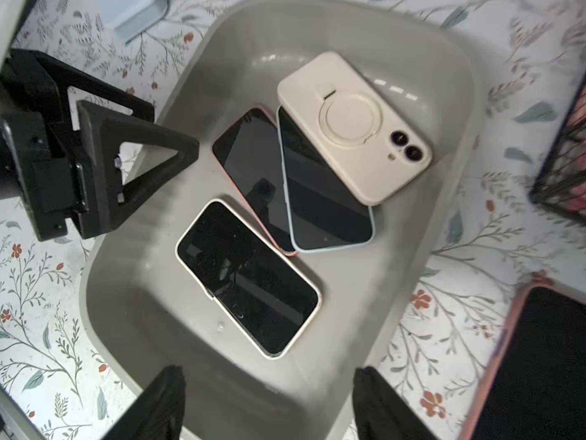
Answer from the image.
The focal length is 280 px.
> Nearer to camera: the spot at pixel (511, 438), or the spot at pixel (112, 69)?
The spot at pixel (511, 438)
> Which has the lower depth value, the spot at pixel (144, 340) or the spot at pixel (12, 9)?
The spot at pixel (12, 9)
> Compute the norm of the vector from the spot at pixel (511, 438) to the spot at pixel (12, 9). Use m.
0.374 meters
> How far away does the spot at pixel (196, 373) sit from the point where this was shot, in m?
0.253 meters
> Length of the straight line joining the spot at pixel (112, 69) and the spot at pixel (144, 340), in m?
0.353 meters
